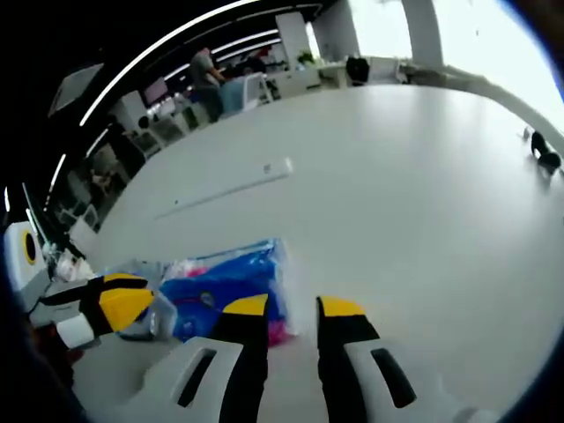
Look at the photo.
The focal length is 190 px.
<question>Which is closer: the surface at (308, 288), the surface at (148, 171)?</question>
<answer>surface at (308, 288)</answer>
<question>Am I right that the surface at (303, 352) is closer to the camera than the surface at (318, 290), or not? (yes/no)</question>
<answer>yes</answer>
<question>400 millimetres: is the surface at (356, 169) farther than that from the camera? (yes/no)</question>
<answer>no</answer>
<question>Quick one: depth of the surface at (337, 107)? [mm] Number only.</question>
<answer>471</answer>
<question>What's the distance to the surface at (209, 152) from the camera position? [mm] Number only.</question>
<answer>470</answer>
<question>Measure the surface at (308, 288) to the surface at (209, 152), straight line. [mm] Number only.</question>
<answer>464</answer>
